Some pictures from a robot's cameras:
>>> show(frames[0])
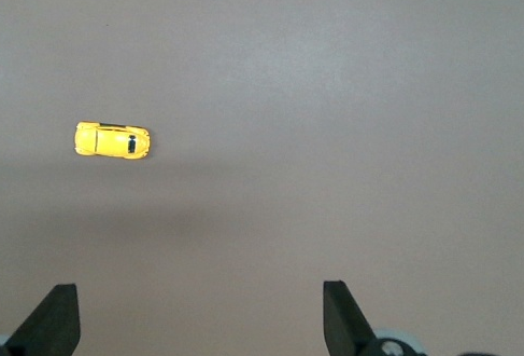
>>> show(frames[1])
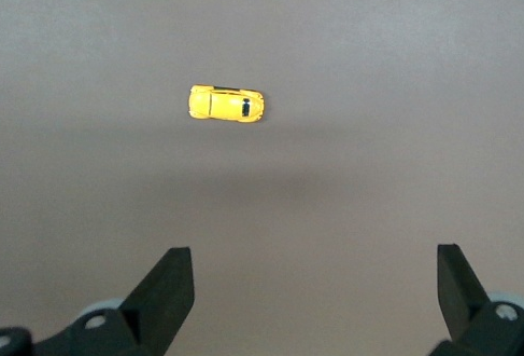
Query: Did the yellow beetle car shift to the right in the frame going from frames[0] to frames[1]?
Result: yes
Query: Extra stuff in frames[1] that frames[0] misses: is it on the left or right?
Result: left
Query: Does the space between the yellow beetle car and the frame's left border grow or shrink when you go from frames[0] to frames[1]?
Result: grow
